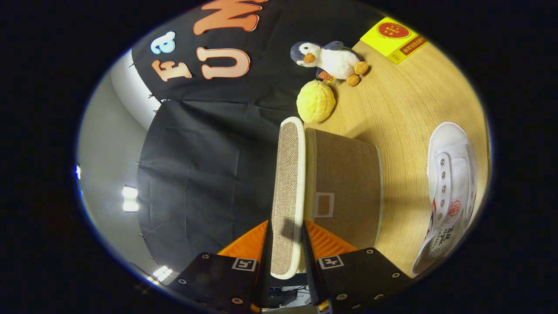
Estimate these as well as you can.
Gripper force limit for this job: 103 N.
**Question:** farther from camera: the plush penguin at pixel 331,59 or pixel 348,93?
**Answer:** pixel 348,93

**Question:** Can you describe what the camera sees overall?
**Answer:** A gripper with orange fingers is at a flat, tan and brown object with a pale rim, above a wooden surface partly covered by black material. Around it are a small plush toy, a round yellow item, a yellow and red card and a white shoe. Some colourful letters lie on the black material.

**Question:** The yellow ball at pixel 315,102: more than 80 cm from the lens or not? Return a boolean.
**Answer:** false

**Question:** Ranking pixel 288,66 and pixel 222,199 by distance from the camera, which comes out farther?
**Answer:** pixel 222,199

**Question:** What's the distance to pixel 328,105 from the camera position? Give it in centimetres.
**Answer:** 44.4

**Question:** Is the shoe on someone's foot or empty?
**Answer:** Empty, not being worn

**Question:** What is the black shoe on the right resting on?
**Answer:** The shoe is white; it's on the wooden surface.

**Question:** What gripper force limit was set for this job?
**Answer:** 103 N

